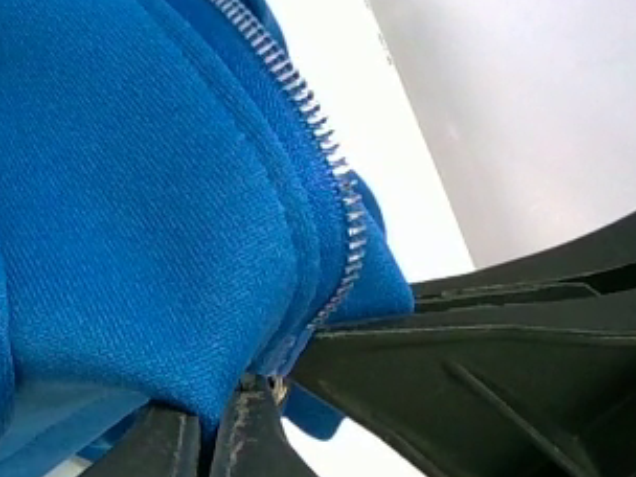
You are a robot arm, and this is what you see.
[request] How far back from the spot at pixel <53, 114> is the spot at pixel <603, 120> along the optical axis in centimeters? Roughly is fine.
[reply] 52 centimeters
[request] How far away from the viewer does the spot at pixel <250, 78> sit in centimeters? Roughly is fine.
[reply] 14 centimeters
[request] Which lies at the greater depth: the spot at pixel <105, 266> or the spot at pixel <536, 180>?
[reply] the spot at pixel <536, 180>
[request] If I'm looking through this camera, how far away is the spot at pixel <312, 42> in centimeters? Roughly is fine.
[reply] 63 centimeters
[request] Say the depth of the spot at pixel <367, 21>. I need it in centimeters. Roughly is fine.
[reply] 69 centimeters
